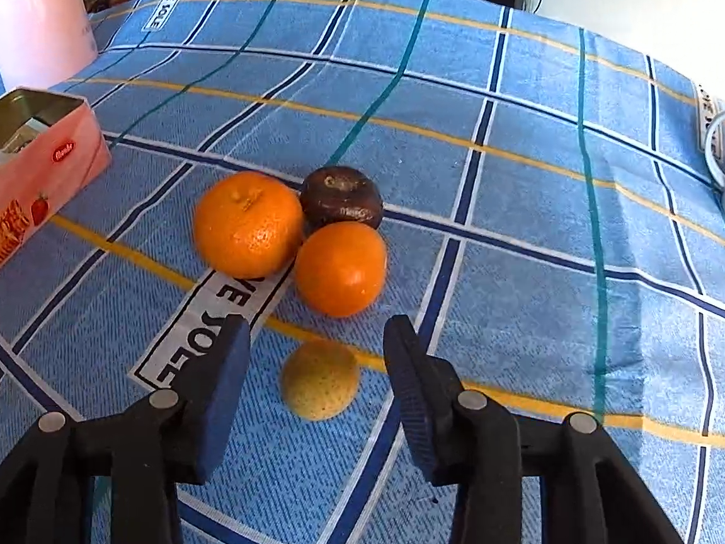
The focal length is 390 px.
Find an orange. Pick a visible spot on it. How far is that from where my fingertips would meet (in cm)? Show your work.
Where the fingertips would meet: pixel (317, 332), depth ≈ 12.9 cm
Orange: pixel (247, 221), depth ≈ 14.7 cm
Ahead = object depth - fingertip depth = 14.7 - 12.9 = 1.8 cm
Right of the fingertips ≈ -2.6 cm
Down from the fingertips ≈ -3.8 cm
Distance = √(ahead² + right² + down²) = √(1.8² + (-2.6)² + (-3.8)²) = 4.9 cm
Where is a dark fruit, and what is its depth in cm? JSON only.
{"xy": [335, 193], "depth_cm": 16.9}
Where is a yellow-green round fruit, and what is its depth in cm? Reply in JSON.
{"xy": [321, 369], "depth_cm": 11.4}
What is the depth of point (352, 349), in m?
0.14
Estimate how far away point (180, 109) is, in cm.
27.3
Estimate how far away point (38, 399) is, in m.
0.12
